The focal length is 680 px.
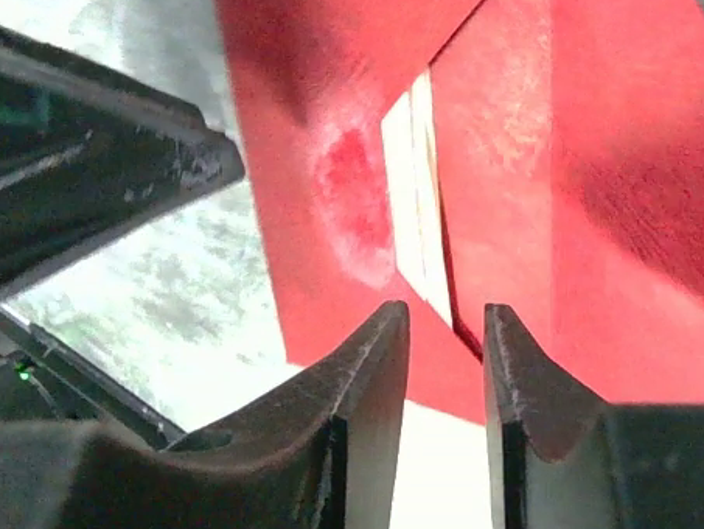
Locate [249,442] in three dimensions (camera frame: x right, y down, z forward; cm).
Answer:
(-1.1, 1.9, 7.6)

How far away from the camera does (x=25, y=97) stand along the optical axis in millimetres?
166

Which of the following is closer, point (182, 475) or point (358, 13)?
point (182, 475)

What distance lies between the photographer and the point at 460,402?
229 mm

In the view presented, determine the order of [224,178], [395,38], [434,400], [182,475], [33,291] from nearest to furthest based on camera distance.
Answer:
[182,475]
[395,38]
[224,178]
[434,400]
[33,291]

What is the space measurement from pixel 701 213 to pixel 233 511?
0.404 feet

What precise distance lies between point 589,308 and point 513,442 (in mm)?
108

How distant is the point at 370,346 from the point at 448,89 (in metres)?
0.084

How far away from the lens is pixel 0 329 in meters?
0.466

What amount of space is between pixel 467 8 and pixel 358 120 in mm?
50

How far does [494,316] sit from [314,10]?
0.105m

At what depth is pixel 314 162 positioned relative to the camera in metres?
0.214

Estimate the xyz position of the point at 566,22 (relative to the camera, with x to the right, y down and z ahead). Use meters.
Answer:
(0.048, -0.054, 0.143)

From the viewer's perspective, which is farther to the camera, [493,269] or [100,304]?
[100,304]

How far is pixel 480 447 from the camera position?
0.238 meters

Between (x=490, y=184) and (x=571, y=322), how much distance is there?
1.77 inches

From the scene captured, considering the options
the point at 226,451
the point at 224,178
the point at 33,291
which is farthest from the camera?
the point at 33,291

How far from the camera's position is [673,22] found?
5.00 inches

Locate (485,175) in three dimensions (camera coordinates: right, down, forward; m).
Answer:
(0.036, -0.024, 0.179)

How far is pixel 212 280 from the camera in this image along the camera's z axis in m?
0.297

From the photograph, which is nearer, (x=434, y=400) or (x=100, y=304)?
(x=434, y=400)

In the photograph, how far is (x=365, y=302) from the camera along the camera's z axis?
9.08 inches

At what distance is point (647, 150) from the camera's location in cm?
14.2
